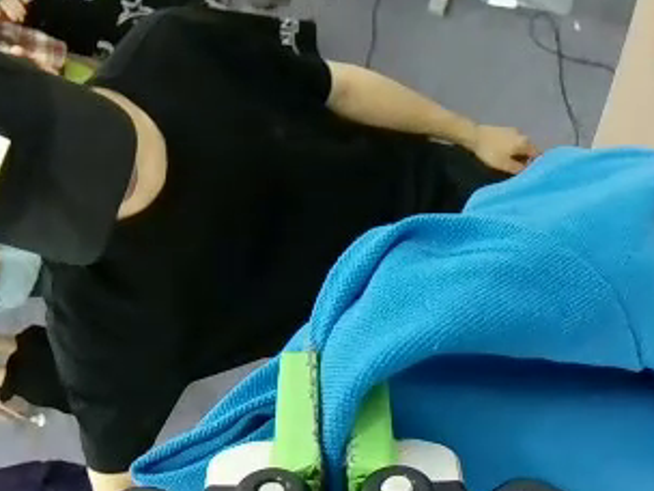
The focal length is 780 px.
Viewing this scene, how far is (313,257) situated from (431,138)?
24.7cm

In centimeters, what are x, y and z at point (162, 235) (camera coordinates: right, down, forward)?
(-16.4, -0.8, 77.0)

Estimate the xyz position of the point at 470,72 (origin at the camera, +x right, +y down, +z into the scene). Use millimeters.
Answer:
(421, -500, 2221)

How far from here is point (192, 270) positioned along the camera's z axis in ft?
2.591

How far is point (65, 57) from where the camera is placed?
2132mm

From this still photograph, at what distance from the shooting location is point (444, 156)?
0.994 m

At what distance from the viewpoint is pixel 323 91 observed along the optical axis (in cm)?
89.1

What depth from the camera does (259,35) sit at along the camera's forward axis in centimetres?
83.7

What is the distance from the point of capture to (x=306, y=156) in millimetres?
854

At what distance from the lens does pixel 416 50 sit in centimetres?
239.6

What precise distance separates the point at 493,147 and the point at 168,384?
52.2cm

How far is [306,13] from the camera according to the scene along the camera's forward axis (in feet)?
9.274

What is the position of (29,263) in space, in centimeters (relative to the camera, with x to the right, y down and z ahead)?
(-77.4, 6.1, 194.2)

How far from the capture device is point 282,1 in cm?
294.8
